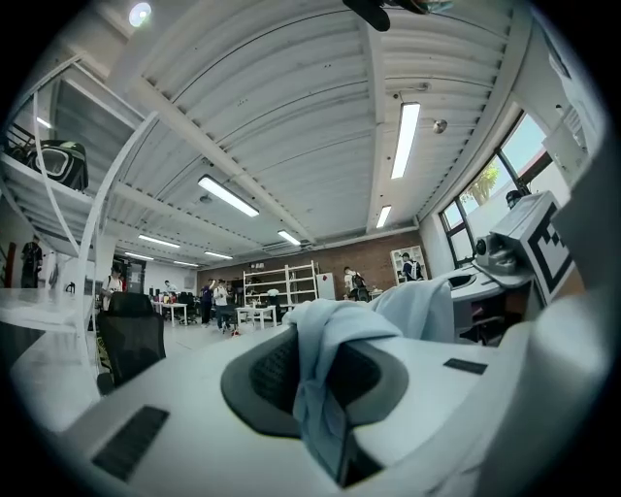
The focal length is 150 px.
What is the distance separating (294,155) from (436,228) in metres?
4.40

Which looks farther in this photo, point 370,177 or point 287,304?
point 287,304

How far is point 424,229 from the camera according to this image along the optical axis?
4180mm

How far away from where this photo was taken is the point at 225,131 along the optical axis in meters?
1.33

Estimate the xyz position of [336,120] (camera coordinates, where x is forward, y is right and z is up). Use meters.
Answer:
(1.406, 0.321, 1.463)

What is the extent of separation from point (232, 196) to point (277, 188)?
867mm

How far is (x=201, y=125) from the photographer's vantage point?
3.819ft

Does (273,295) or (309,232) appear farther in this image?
(309,232)

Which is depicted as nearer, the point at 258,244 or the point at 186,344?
the point at 186,344

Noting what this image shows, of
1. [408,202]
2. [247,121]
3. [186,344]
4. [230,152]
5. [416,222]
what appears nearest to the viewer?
[247,121]

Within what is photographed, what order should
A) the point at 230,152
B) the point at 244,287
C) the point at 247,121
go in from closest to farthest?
the point at 247,121 < the point at 230,152 < the point at 244,287

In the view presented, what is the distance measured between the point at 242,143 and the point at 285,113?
675 millimetres

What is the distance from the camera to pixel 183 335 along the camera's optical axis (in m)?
2.79

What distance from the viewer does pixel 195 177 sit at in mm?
1877

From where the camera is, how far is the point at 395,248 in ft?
15.40

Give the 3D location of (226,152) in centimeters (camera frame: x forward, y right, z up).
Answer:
(163.3, -111.1, 124.2)

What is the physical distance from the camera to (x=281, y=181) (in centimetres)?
237.8

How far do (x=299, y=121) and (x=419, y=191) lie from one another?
3261 mm

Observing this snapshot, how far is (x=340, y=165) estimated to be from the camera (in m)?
2.16

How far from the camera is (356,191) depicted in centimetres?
289.9

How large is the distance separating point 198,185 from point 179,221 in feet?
5.20

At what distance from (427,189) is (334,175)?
2.55 m

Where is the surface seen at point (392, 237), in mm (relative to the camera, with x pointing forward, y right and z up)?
(4814, 2984, 266)
